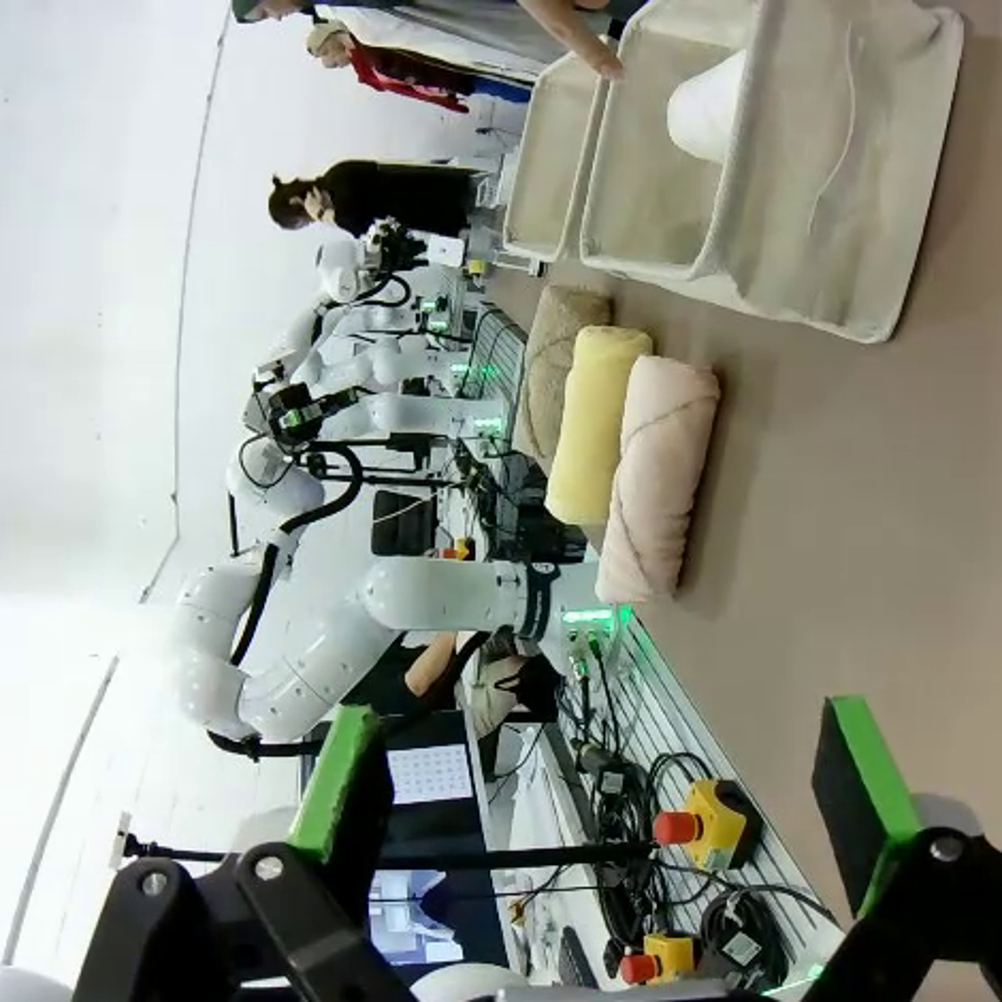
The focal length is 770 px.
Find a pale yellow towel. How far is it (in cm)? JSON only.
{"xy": [606, 350], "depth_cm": 75.9}
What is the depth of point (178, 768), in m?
3.199
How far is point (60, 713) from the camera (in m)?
3.208
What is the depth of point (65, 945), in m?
2.105
